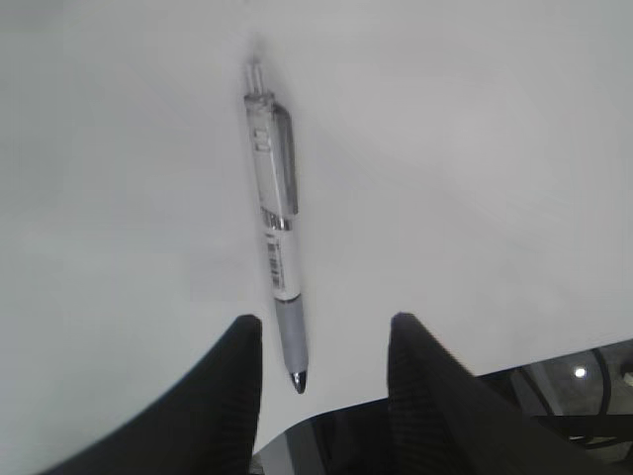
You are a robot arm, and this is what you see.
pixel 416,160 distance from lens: 20 centimeters
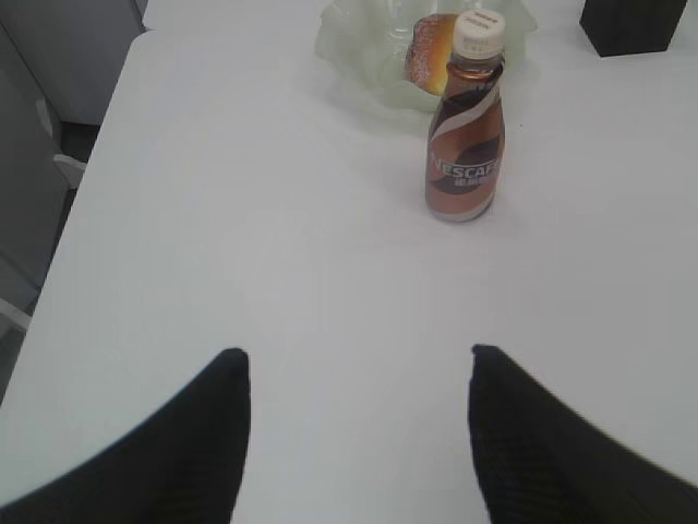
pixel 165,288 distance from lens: 43 centimeters
